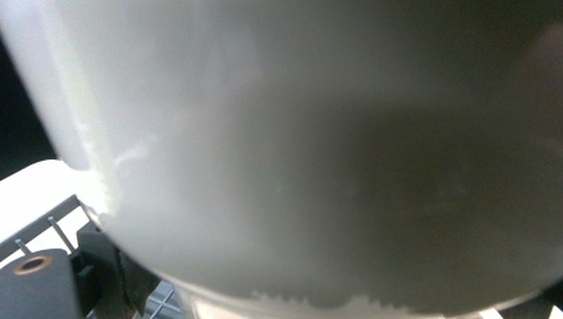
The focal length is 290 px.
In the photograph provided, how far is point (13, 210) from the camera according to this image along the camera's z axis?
34.4 centimetres

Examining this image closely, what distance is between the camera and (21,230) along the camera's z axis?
0.170 meters

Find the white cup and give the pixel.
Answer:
(299,153)

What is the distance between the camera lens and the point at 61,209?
7.41 inches

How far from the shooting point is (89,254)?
0.080 metres
